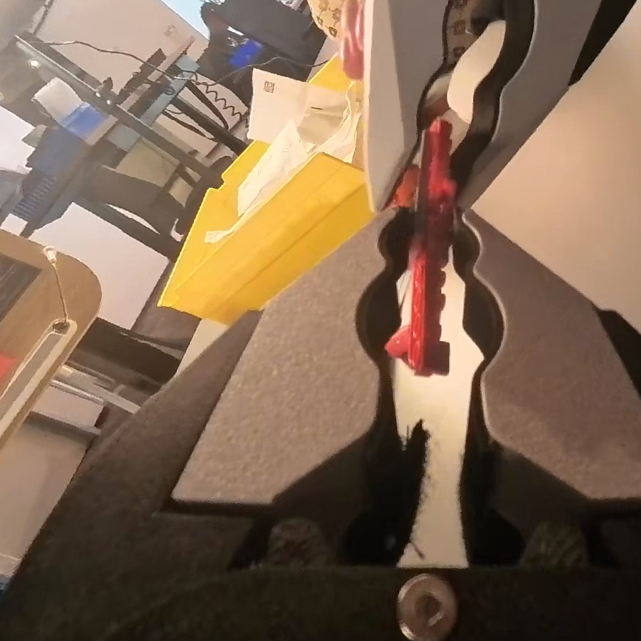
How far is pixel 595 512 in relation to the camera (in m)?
0.06

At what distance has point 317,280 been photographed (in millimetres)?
104

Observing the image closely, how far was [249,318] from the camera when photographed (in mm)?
98

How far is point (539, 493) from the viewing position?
0.07m

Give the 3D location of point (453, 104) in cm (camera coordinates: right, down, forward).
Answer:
(6.8, -11.0, 23.7)

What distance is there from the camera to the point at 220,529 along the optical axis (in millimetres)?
68

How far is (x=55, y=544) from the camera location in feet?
0.23

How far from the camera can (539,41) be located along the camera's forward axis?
13.6 centimetres

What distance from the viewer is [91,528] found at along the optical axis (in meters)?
0.07

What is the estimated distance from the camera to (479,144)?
148 mm

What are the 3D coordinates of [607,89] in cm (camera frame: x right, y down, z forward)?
(20.3, -16.4, 30.8)
